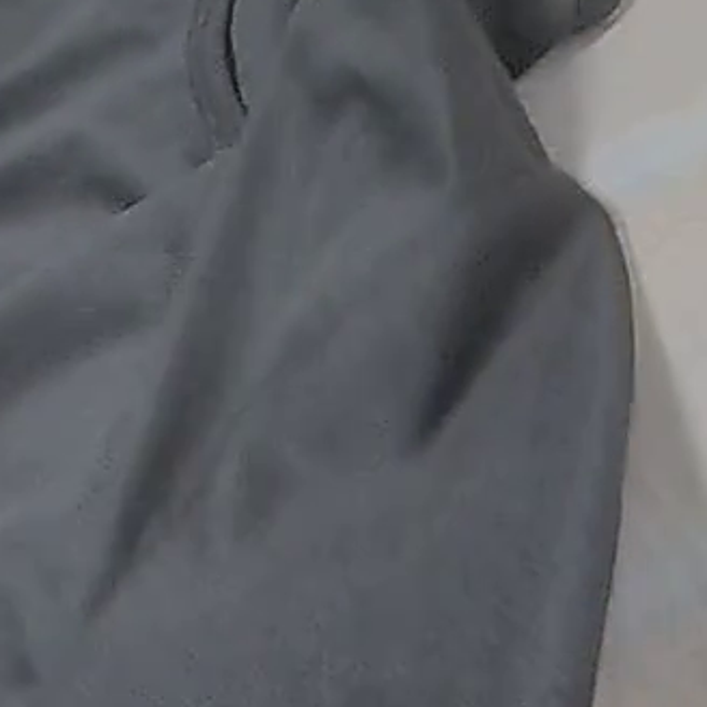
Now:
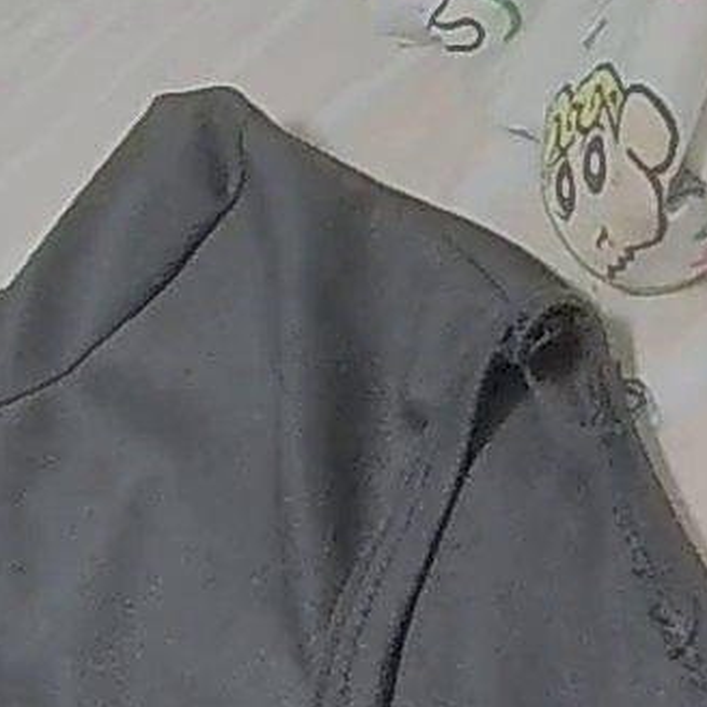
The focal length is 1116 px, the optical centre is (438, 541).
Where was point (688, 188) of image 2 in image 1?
out of view
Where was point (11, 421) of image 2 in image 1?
[4, 26]
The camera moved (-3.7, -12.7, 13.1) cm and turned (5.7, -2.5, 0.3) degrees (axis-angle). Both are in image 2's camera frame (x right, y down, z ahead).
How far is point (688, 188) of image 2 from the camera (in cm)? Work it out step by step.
Same point in image 1: out of view, so can't triangulate
Depth by eye ≈ 16.6 cm
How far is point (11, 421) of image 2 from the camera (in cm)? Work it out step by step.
Same point in image 1: (4, 26)
Lens distortion: too large to triangulate
Depth by eye ≈ 29.0 cm
